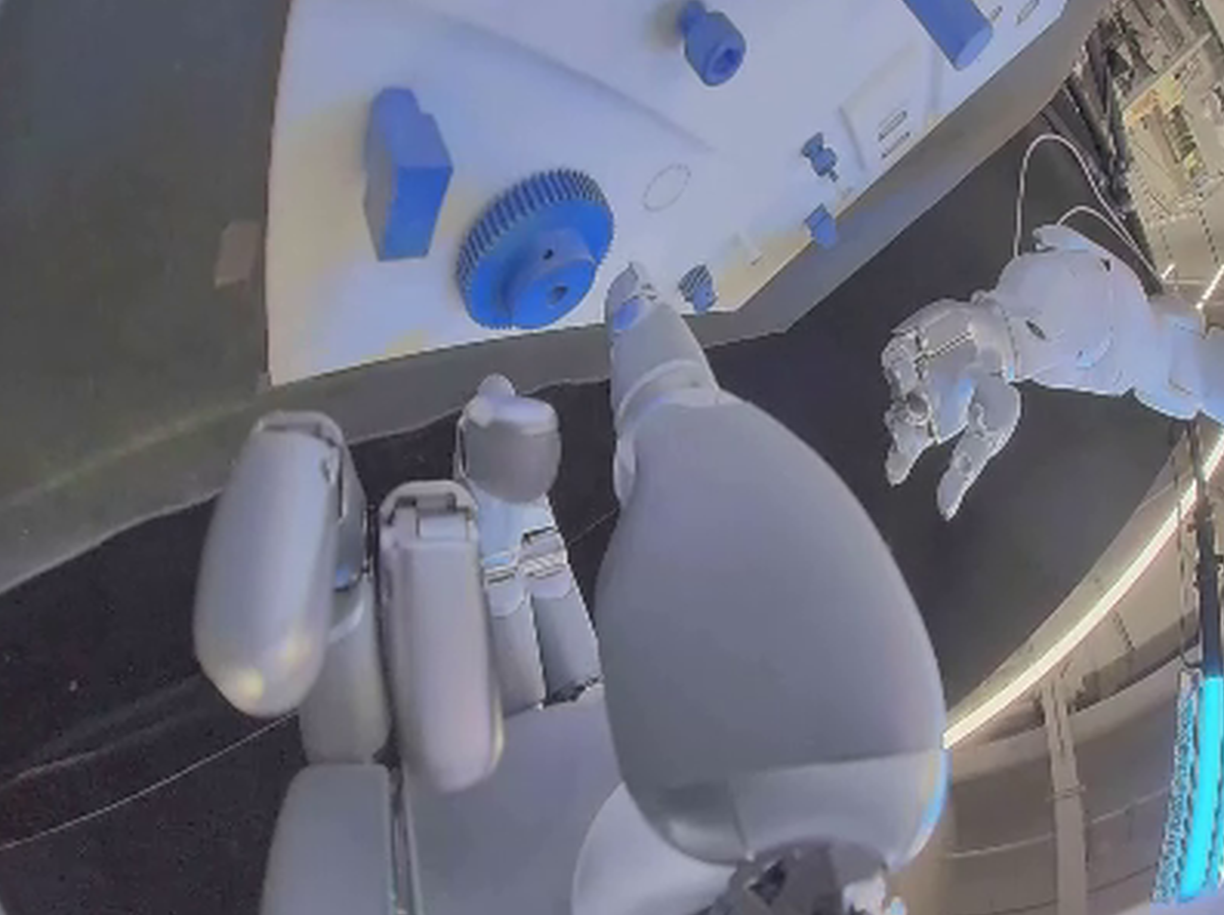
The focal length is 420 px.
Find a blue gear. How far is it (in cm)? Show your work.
Pixel: (538, 251)
Edges: (471, 317), (600, 188)
Size in the image = √((600 - 471)² + (317 - 188)²) = 182 px
Actual size ≈ 5.6 cm
Distance = focal length × actual size / size in the image = 420 × 5.6 / 182 = 12.9 cm
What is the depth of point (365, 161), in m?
0.078
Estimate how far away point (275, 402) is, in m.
0.129
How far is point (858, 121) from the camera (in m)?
0.177
